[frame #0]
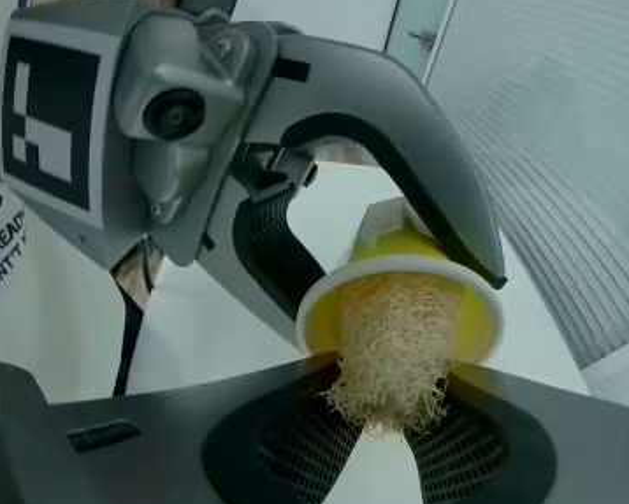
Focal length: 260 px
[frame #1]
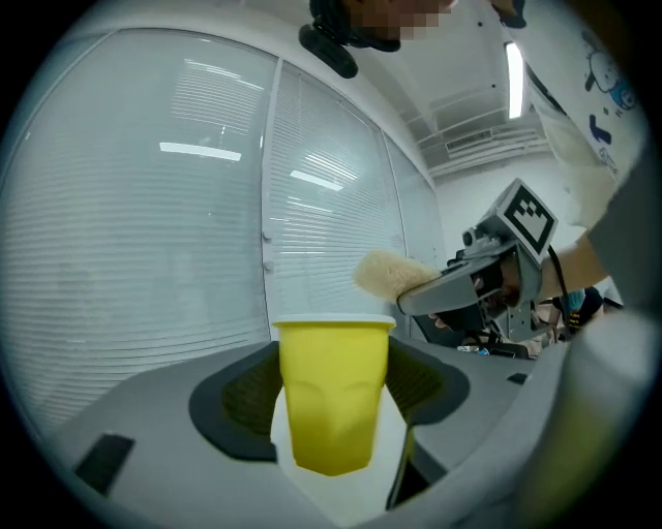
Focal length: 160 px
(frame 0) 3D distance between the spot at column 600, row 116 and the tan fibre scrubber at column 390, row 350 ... 20.8 inches
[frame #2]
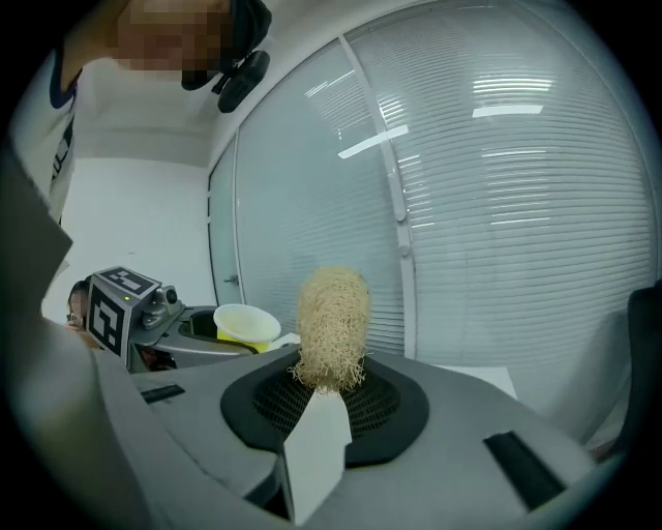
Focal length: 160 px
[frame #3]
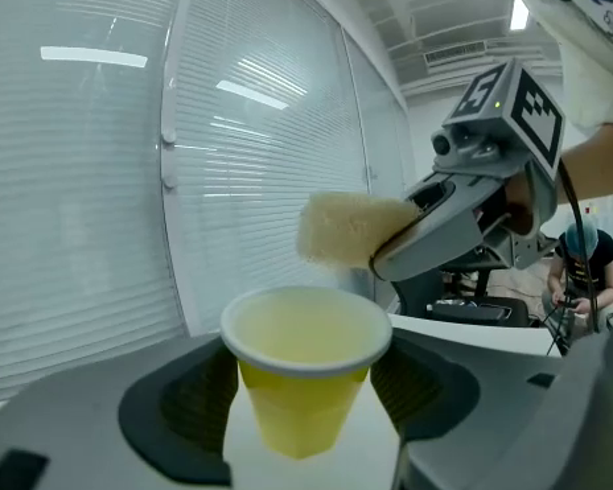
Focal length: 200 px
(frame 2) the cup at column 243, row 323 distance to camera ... 6.5 inches
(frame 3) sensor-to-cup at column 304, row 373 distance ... 2.6 inches
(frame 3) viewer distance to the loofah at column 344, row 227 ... 4.5 inches
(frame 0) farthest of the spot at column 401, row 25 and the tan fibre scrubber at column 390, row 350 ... The spot at column 401, row 25
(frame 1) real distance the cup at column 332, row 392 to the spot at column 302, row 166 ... 27.3 inches
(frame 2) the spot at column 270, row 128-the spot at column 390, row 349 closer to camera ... The spot at column 390, row 349
